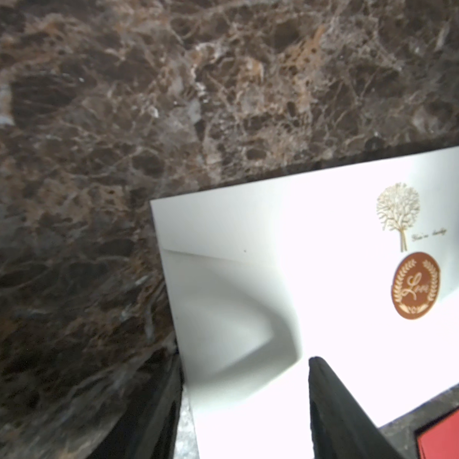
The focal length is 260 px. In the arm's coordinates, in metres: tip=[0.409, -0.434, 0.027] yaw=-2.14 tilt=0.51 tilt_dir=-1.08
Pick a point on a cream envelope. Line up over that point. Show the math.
Cream envelope: pixel (285, 262)
Going straight down, the gripper lands at: (236, 361)
Error right in the image ≈ 0.019 m
Error up in the image ≈ 0.036 m
Image right, in the arm's axes = (cos(yaw), sin(yaw)) = (cos(-2.14), sin(-2.14)) = (-0.539, -0.842)
Image up, in the arm's axes = (-sin(yaw), cos(yaw)) = (0.842, -0.539)
Move = error right * image right + error up * image up = 0.019 * (-0.539, -0.842) + 0.036 * (0.842, -0.539) = (0.020, -0.035) m
New position = tip + move = (0.409, -0.434) + (0.020, -0.035) = (0.429, -0.469) m
Distance to move = sqrt(0.020^2 + (-0.035)^2) = 0.040 m
Already lined up (within 0.02 m)? 0.040 >= 0.02, so no
